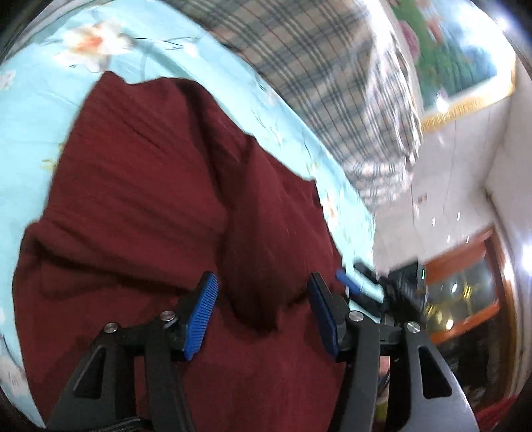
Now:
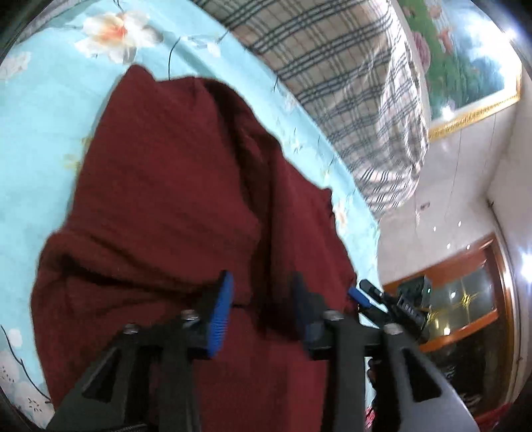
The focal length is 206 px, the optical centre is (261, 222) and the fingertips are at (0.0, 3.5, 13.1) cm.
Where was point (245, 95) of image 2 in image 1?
[216, 92]
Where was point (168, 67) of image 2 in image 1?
[142, 71]
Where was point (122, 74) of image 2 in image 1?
[95, 82]
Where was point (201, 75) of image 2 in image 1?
[173, 76]
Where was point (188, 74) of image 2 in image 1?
[160, 76]
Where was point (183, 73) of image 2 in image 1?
[156, 75]
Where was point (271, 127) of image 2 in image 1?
[247, 122]
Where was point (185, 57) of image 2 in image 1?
[158, 60]
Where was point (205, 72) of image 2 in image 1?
[178, 72]
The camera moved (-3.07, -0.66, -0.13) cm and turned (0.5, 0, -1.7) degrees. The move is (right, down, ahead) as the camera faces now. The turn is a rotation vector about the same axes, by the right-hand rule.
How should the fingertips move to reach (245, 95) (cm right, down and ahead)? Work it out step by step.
In image 1: (216, 92)
Lens distortion: too large to triangulate
Depth by eye ≈ 26.8 cm
Right of the camera ≈ -2.5 cm
Down from the camera ≈ -19.4 cm
Offset = (right, down, depth) − fingertips = (-2.5, -19.4, 26.8) − (0.0, 3.5, 13.1) = (-2.5, -22.9, 13.7) cm
Between the fingers? no
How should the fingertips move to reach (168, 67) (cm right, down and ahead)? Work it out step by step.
In image 1: (142, 71)
Lens distortion: too large to triangulate
Depth by eye ≈ 15.9 cm
Right of the camera ≈ -10.3 cm
Down from the camera ≈ -17.0 cm
Offset = (right, down, depth) − fingertips = (-10.3, -17.0, 15.9) − (0.0, 3.5, 13.1) = (-10.3, -20.5, 2.8) cm
Between the fingers? no
